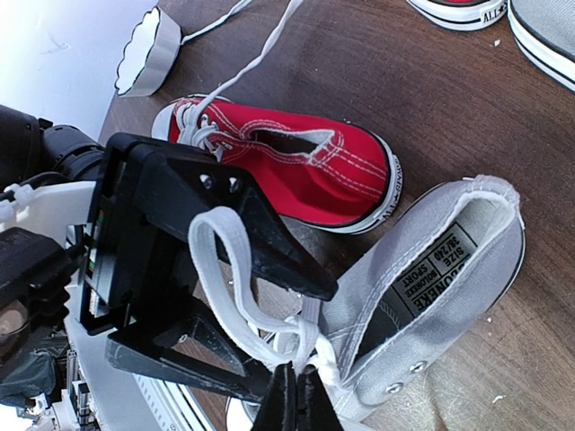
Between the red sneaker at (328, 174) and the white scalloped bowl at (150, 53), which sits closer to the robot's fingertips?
The red sneaker.
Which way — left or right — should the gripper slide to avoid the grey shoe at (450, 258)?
Left.
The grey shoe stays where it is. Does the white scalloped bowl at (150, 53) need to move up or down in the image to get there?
Down.
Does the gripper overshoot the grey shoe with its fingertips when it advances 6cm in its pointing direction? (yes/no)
Yes.
